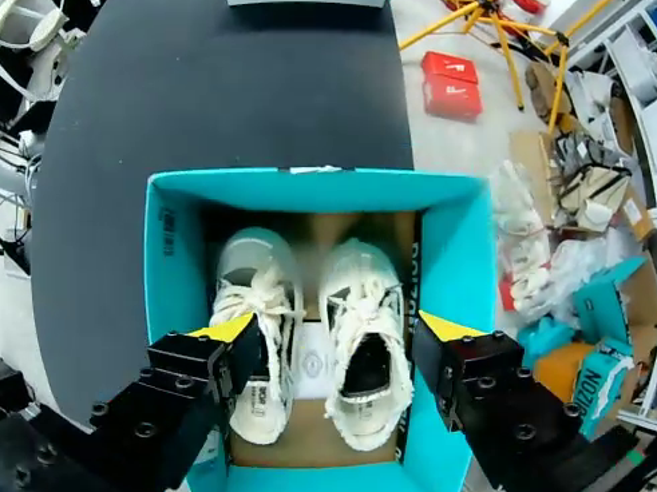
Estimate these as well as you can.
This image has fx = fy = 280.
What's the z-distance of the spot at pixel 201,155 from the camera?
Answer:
The depth is 34.5 cm.
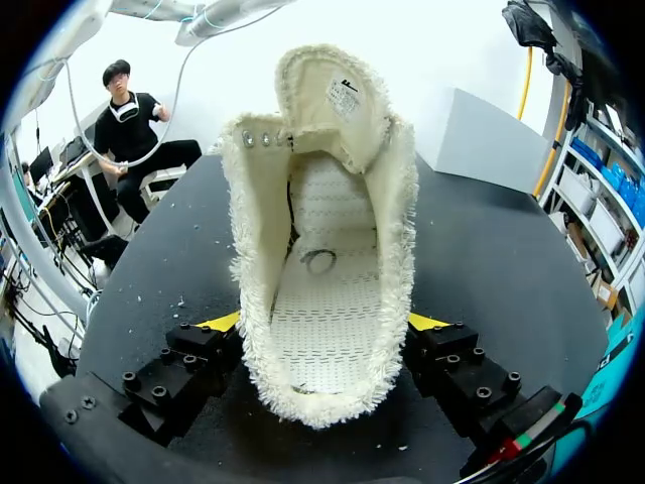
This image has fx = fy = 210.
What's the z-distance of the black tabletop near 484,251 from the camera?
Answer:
The depth is 17.0 cm.
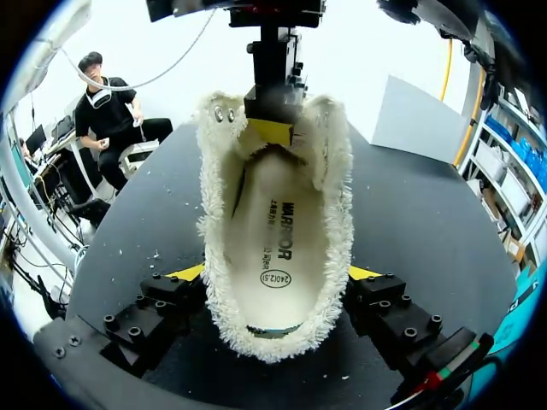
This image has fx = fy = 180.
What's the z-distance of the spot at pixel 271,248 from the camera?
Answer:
The depth is 11.4 cm.
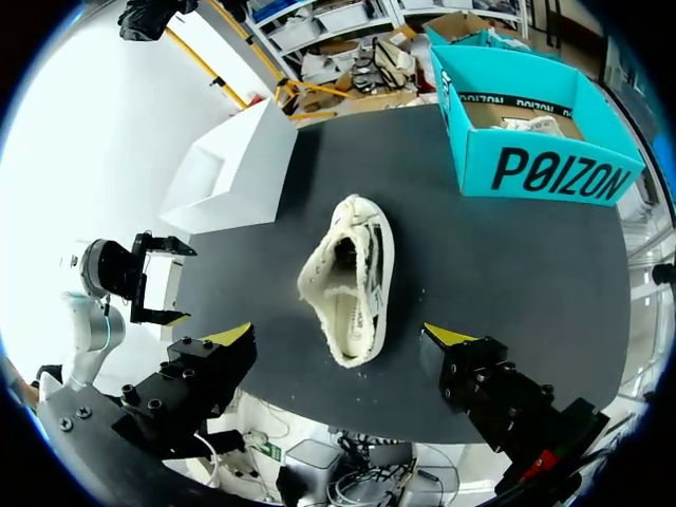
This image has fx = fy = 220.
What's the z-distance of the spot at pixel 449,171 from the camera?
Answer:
The depth is 35.3 cm.
